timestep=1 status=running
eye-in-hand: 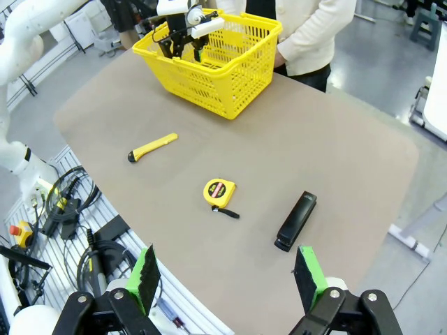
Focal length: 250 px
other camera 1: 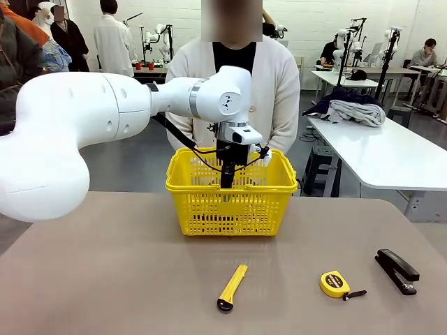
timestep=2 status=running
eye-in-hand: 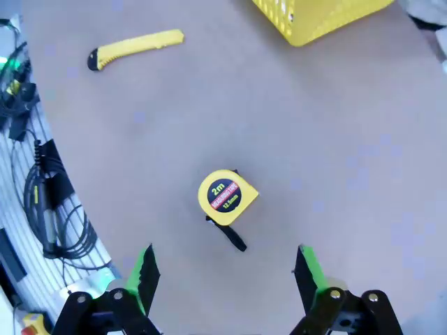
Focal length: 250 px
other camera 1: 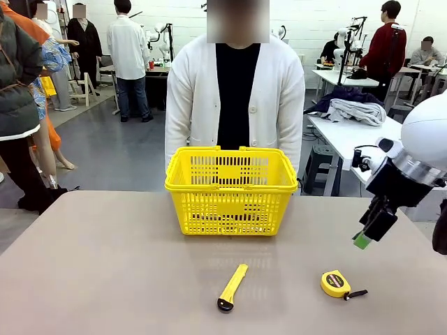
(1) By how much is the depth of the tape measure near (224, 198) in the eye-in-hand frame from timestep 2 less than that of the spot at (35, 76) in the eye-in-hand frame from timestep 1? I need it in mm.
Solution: 2855 millimeters.
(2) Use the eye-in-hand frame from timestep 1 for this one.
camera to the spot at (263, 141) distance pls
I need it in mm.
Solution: 598 millimeters.
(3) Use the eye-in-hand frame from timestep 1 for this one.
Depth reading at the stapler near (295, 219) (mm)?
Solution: 444 millimeters.
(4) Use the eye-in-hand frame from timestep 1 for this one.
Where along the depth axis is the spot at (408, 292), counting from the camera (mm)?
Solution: 1045 millimeters.
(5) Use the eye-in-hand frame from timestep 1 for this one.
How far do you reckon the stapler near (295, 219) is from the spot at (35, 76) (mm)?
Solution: 4548 millimeters.
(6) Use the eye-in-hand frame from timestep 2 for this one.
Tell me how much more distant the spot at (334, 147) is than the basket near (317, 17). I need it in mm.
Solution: 96 millimeters.
